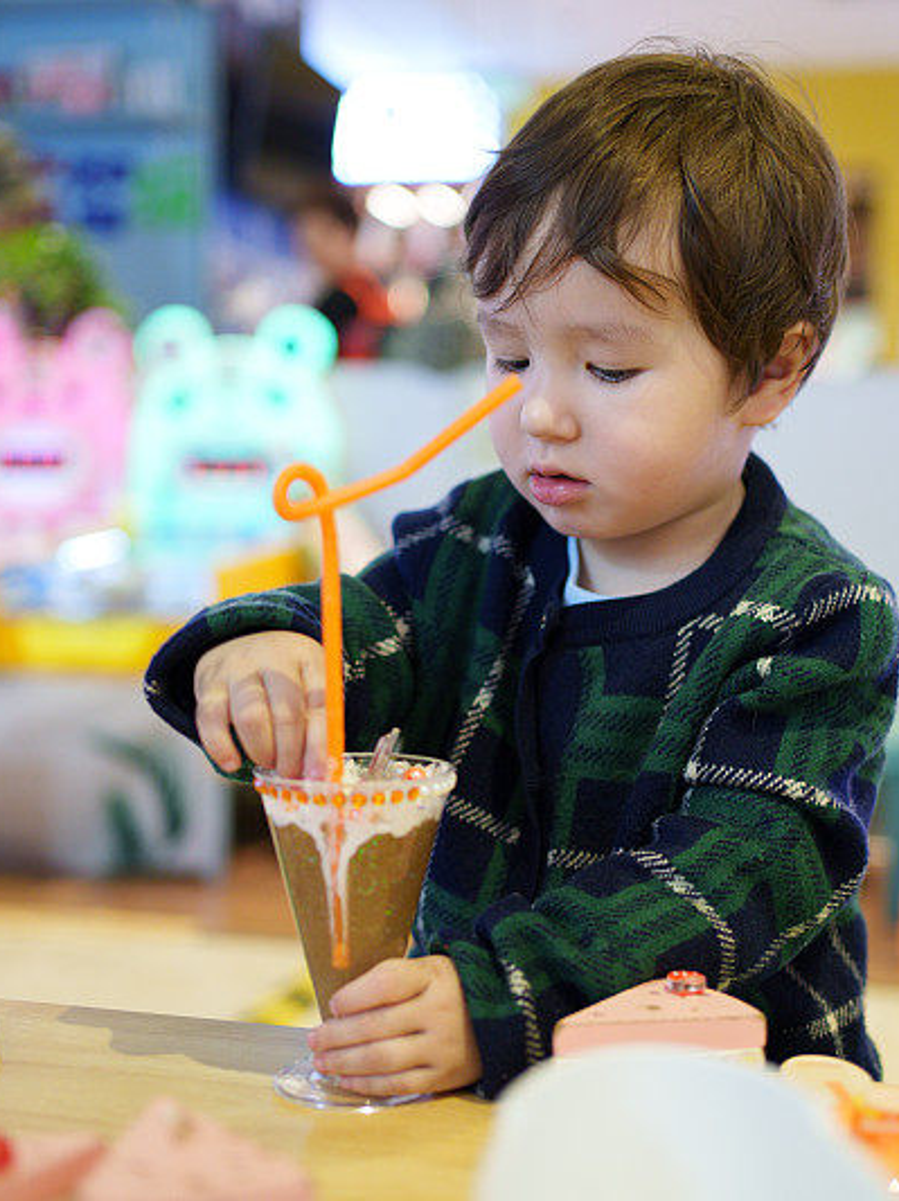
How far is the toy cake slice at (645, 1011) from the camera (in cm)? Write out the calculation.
Opposite edges: (554, 1029), (767, 1037)
Actual size ≈ 9.0 cm
Apparent size = √((767 - 554)² + (1037 - 1029)²) = 213 px
Focal length ≈ 1560 px
Depth = focal length · actual size / apparent size = 1560 · 9.0 / 213 = 65.9 cm
